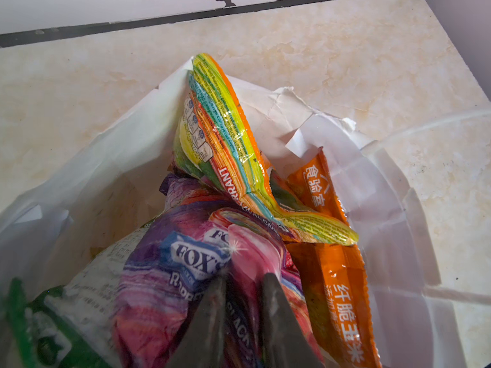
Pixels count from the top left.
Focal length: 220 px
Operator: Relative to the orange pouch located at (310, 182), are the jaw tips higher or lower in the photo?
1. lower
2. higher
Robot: 1. lower
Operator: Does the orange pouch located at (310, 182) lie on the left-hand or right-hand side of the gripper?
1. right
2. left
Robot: 1. right
